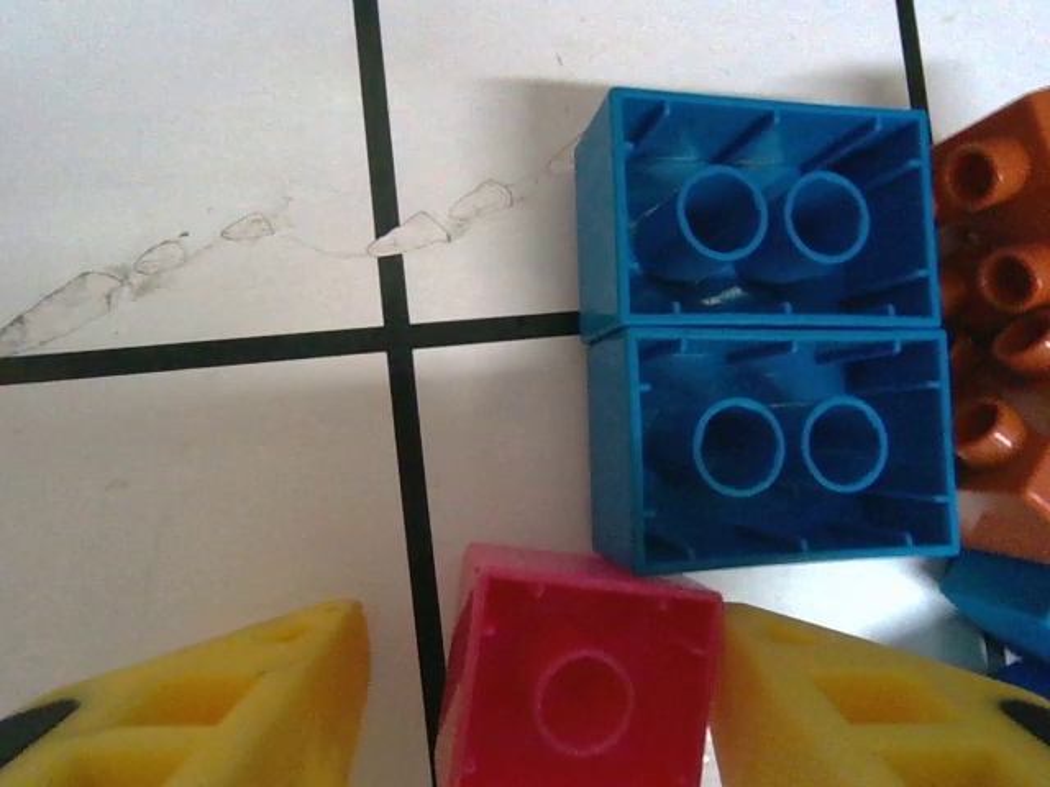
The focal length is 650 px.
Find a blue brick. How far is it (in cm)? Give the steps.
Position in the image: (748, 446)
Edges: (592, 452), (949, 441)
Span in pixels = sqrt((949 - 592)^2 + (452 - 441)^2) = 357 px
True span ≈ 5.0 cm
Distance from the camera = focal length * true span / span in pixels = 650 * 5.0 / 357 = 9.1 cm
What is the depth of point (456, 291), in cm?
10.3
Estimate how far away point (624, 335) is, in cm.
8.6
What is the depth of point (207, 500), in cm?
9.4
